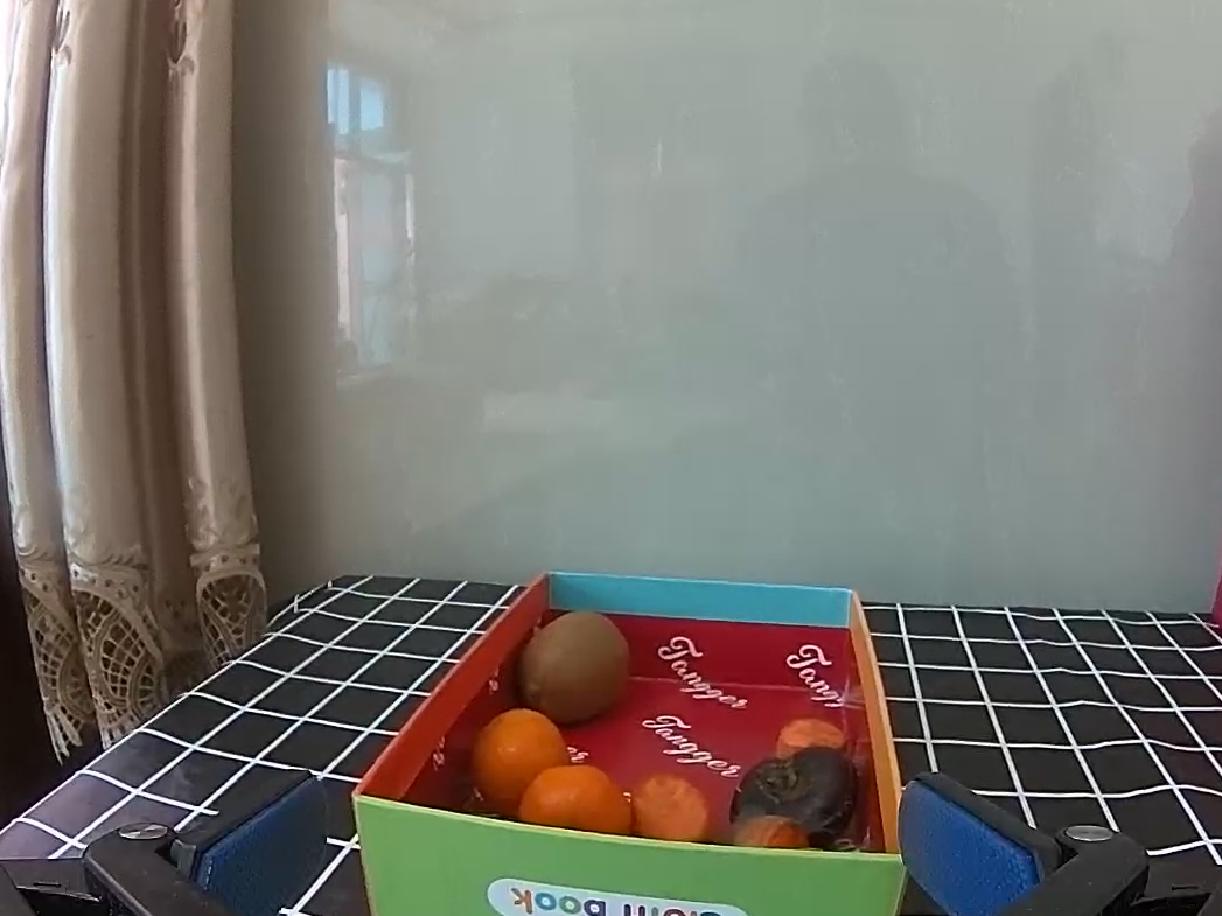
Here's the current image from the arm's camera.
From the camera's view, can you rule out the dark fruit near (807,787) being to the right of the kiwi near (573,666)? No.
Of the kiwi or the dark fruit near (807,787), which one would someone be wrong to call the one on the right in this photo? The kiwi.
